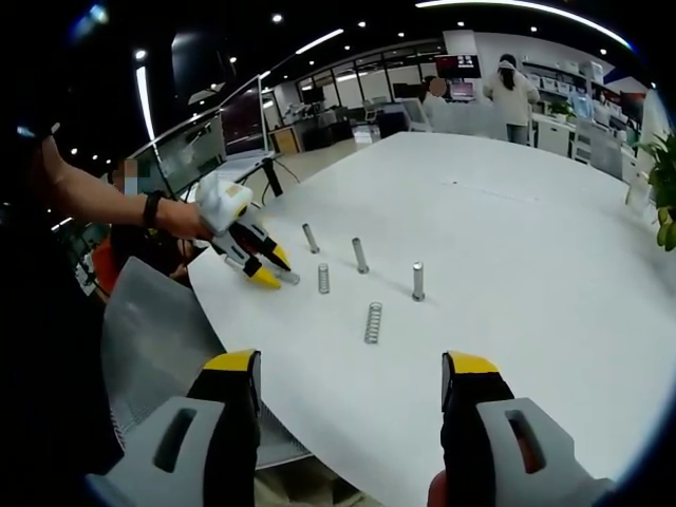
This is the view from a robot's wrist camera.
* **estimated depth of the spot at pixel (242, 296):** 0.365 m
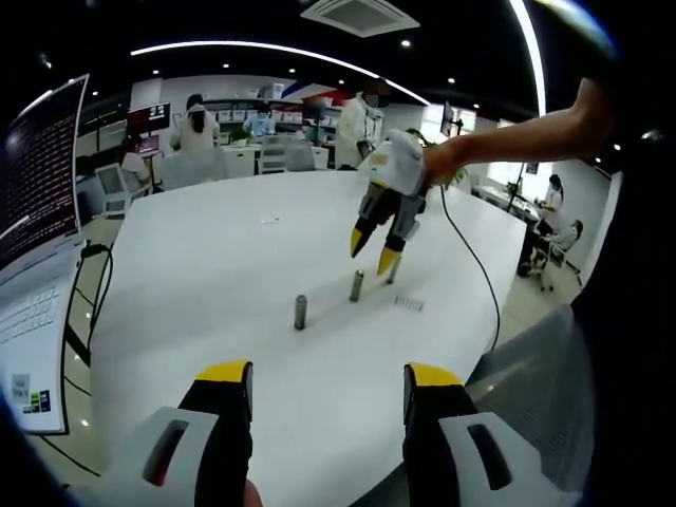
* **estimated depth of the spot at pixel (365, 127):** 1.495 m
